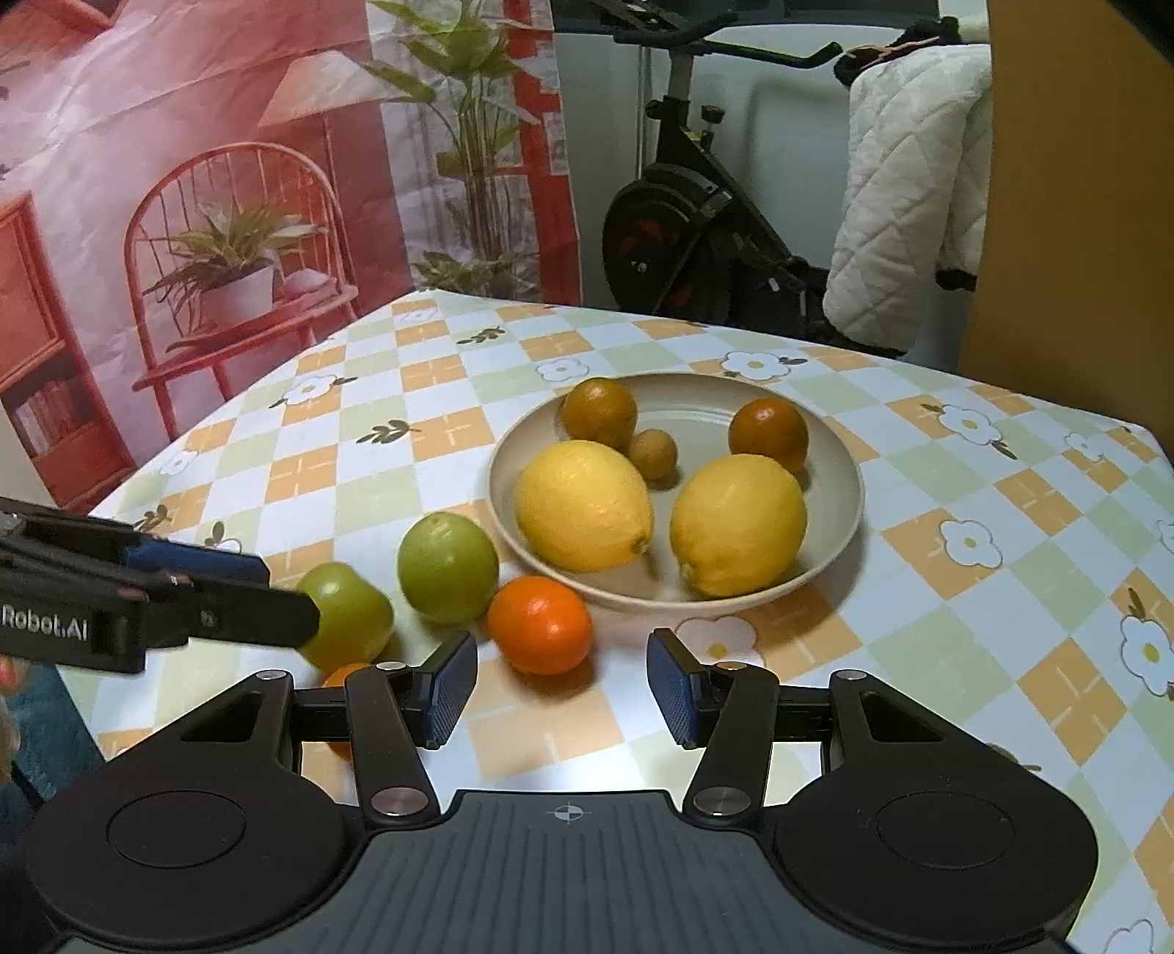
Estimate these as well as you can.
I'm curious, is the small bright orange at (540,624) narrower than 0.89 in? Answer yes or no.
Answer: No.
quick one: does the round beige plate at (852,507) move right or left to get to the small bright orange at (540,624)?
Answer: Left.
